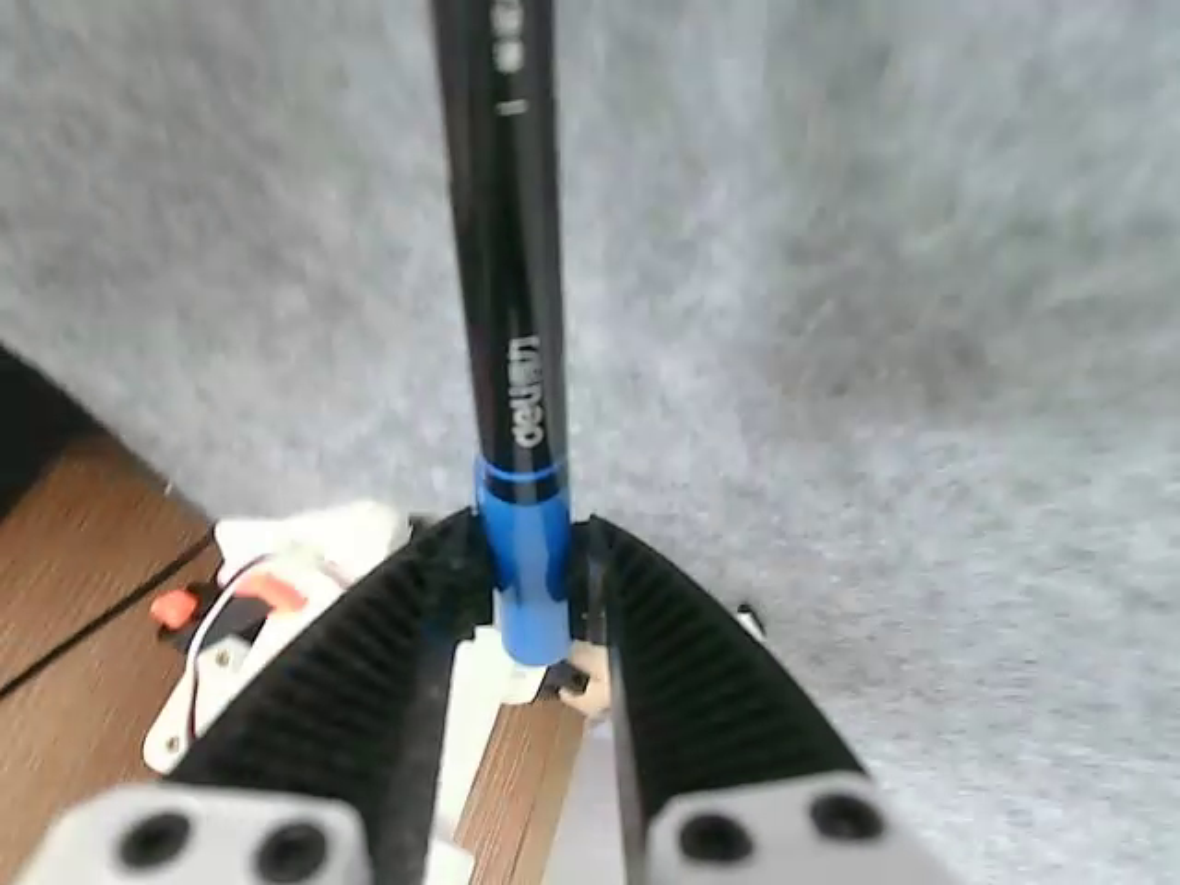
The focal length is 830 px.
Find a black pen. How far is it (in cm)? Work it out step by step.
Pixel: (500, 277)
Edge pixels: (468, 333), (564, 330)
Apparent size = √((564 − 468)² + (333 − 330)²) = 96 px
True size ≈ 1.2 cm
Depth = focal length × true size ÷ apparent size = 830 × 1.2 ÷ 96 = 10.4 cm
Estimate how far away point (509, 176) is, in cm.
8.8
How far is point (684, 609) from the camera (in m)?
0.110
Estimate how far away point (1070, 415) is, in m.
0.129
